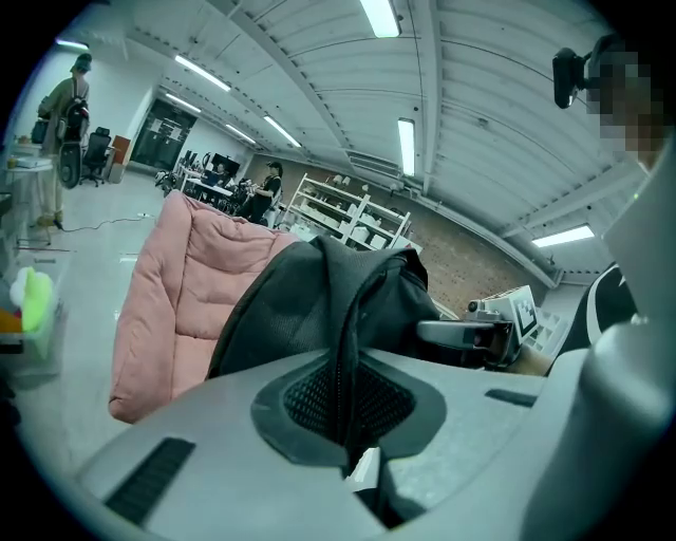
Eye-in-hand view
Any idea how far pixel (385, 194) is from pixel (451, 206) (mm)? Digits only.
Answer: 1636
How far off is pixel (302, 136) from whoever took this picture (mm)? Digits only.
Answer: 3747
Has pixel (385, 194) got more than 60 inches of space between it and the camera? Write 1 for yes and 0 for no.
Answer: 1
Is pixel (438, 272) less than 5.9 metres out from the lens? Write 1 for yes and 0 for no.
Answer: 1
